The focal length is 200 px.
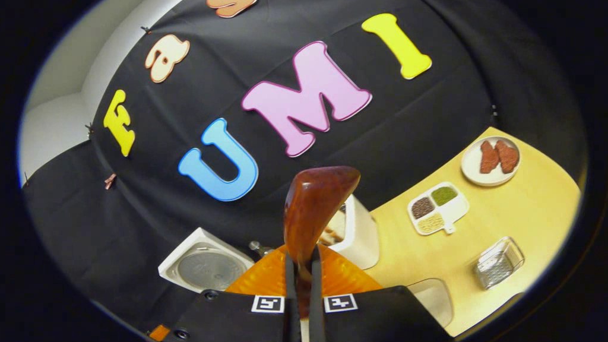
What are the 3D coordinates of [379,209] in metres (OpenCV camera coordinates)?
(0.262, 0.154, 0.615)

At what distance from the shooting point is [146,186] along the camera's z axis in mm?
641

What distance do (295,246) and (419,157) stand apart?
2.268 ft

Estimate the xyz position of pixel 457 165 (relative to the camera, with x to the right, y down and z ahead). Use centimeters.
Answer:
(49.0, -1.0, 46.3)

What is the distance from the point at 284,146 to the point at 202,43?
0.577 metres

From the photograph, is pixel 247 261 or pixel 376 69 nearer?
pixel 247 261

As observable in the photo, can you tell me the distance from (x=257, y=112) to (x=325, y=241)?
502 millimetres

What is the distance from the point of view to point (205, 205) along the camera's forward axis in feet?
2.377

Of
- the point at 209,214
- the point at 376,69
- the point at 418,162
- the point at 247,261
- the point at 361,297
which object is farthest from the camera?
the point at 209,214

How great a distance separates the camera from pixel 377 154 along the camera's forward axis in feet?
2.094

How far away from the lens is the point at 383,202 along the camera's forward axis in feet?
2.380

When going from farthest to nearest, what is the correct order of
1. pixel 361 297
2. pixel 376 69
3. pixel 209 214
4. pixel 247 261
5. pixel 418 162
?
pixel 209 214
pixel 418 162
pixel 376 69
pixel 247 261
pixel 361 297

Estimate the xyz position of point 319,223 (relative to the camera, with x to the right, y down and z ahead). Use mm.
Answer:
(8, 32, 99)

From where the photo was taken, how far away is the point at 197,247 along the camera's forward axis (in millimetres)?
373

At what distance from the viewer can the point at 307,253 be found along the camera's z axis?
0.112 meters

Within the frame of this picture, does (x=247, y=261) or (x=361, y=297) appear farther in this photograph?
(x=247, y=261)

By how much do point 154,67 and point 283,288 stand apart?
955 millimetres

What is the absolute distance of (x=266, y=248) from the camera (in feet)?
2.097

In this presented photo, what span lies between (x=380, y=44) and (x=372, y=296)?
2.326ft

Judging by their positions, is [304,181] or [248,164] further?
[248,164]

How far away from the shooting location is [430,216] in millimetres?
422

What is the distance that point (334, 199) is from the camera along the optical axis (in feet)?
0.301

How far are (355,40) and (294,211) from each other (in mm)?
654
